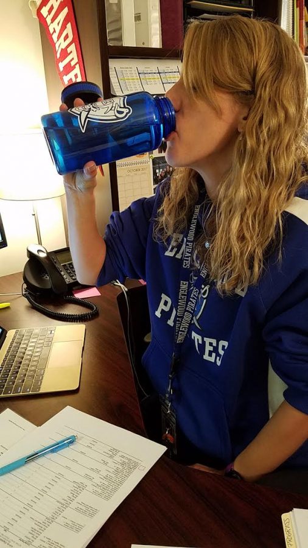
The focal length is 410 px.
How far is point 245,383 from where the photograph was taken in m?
0.83

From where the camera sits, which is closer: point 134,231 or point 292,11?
point 134,231

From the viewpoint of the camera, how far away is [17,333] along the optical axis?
1.04m

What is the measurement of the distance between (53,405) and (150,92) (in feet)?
3.37

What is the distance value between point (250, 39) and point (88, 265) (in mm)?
560

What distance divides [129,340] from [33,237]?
2.00ft

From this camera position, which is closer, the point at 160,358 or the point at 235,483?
the point at 235,483

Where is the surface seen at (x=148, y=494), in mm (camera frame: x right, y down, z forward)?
(-8, 322, 602)

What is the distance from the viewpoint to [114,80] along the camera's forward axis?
1.22 meters

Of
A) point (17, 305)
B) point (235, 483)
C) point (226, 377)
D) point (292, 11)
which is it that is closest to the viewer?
point (235, 483)

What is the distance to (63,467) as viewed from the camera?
0.64 meters

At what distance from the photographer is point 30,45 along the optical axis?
1410 mm

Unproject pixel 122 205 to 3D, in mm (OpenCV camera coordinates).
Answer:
(-103, -225, 1353)

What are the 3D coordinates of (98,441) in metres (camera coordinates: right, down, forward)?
(-0.09, 0.28, 0.69)

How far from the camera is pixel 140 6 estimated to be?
125 centimetres

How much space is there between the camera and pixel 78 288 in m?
1.31

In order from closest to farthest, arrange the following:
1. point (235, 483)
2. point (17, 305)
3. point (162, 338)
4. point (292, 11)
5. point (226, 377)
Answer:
point (235, 483)
point (226, 377)
point (162, 338)
point (17, 305)
point (292, 11)

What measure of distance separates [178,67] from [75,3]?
1.27 feet

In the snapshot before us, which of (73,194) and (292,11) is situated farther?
(292,11)

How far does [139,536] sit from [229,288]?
42 centimetres

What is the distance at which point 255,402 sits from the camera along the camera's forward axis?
842 millimetres

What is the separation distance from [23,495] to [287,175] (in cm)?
68

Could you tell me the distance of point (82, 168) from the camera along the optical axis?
2.54 feet
